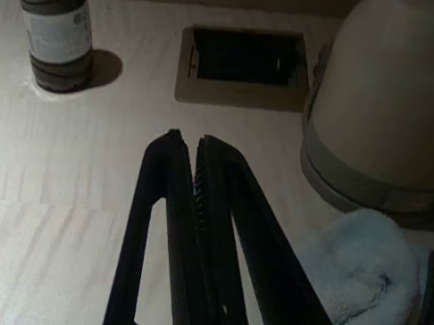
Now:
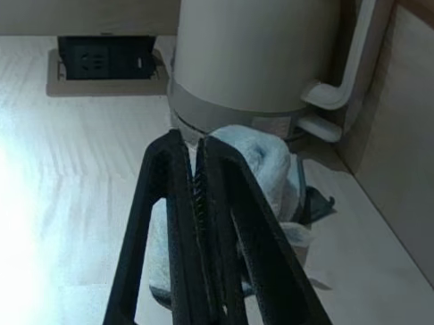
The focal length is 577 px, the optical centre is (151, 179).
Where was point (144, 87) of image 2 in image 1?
[278, 99]
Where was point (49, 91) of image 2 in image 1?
[177, 93]
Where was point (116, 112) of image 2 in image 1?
[243, 130]
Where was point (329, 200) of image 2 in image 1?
out of view
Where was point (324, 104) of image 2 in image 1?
out of view
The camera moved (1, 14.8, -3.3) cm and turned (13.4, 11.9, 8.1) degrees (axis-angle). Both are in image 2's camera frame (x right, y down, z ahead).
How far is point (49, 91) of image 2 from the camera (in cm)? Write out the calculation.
Match in image 1: (177, 93)
Lens distortion: small
Without the rotation = (177, 93) rotated by (-13.4, -11.9, -8.1) degrees = (54, 234)
Disparity in y = 234 − 91 = 143 px
Pixels from centre = 234 − 179 = 55 px
Depth = (focal length × move down − pixels from centre × move ahead) / disparity = (577 × 14.8 − 55 × (-3.3)) / 143 = (8539.6 − (-181.5)) / 143 = 8721.1 / 143 = 61.0 cm
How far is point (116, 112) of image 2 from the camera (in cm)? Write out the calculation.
Match in image 1: (243, 130)
Lens distortion: small
Without the rotation = (243, 130) rotated by (-13.4, -11.9, -8.1) degrees = (124, 262)
Disparity in y = 262 − 112 = 150 px
Pixels from centre = 262 − 179 = 83 px
Depth = (focal length × move down − pixels from centre × move ahead) / disparity = (577 × 14.8 − 83 × (-3.3)) / 150 = (8539.6 − (-273.9)) / 150 = 8813.5 / 150 = 58.8 cm
